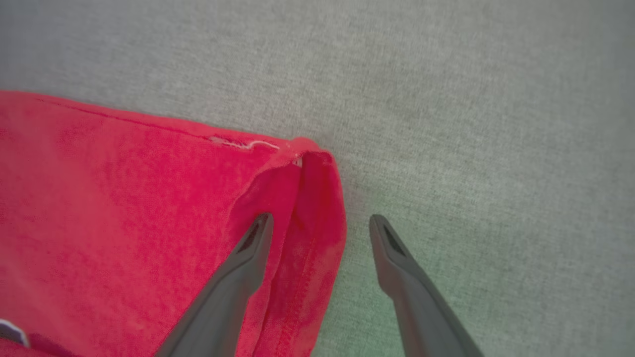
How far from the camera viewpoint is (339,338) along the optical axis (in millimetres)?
114

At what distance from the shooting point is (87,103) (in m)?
0.130

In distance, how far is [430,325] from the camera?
6.5 cm

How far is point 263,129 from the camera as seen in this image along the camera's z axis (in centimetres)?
12.6

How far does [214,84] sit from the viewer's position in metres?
0.131

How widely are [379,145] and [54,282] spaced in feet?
0.573

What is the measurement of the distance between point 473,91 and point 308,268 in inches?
4.99

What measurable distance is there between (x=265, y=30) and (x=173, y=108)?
0.219 feet

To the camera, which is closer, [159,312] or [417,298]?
[417,298]

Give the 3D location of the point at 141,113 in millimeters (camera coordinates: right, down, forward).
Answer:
(-93, -35, 128)

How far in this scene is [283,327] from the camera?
0.112 metres

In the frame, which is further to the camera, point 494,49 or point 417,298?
point 494,49

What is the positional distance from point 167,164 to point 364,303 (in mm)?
117

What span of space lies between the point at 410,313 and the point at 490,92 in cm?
12.5

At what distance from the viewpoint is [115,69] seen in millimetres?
134

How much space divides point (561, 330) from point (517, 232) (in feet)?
0.172

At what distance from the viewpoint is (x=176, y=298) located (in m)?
0.112

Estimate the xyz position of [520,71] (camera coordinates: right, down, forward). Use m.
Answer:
(0.115, -0.061, 0.134)

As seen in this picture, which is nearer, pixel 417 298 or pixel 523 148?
pixel 417 298

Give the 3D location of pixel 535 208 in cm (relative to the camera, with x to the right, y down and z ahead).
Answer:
(11.0, 1.5, 12.1)

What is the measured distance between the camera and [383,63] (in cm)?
13.3
